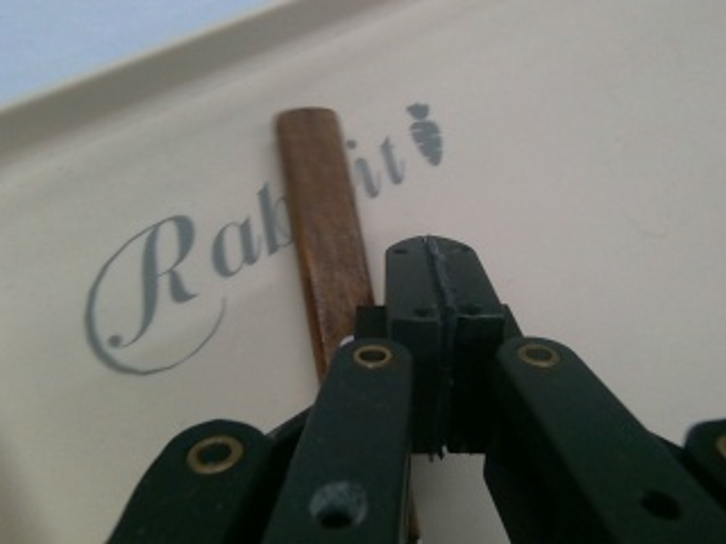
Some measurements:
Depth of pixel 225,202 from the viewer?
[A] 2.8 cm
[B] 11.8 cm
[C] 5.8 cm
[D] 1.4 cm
[B]
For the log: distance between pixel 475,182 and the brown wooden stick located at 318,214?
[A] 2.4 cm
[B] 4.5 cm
[B]
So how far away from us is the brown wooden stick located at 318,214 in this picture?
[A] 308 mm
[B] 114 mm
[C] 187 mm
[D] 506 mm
[B]
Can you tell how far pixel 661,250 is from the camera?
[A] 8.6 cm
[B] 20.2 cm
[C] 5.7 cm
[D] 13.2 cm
[D]
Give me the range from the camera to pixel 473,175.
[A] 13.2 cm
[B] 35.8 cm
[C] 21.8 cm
[A]
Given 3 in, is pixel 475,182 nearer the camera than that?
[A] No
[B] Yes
[A]
